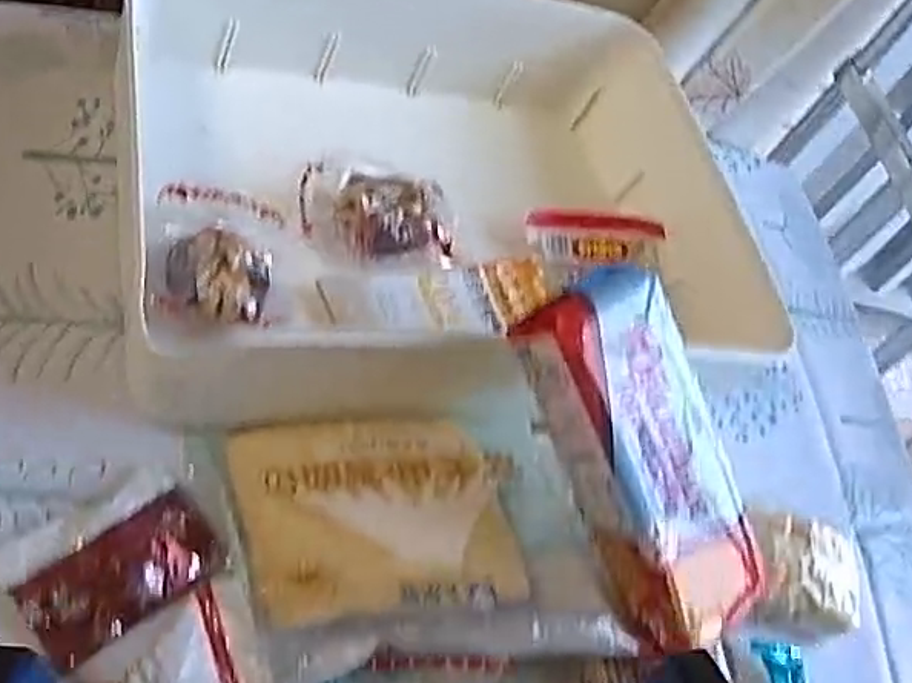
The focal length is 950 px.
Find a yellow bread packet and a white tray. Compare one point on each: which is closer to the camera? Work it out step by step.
Yellow bread packet: at (384, 518), depth: about 36.0 cm
White tray: at (264, 60), depth: about 51.0 cm
Comparison: 36.0 < 51.0
Answer: yellow bread packet
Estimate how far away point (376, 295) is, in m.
0.450
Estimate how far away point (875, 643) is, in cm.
47.0
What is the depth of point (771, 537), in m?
0.442
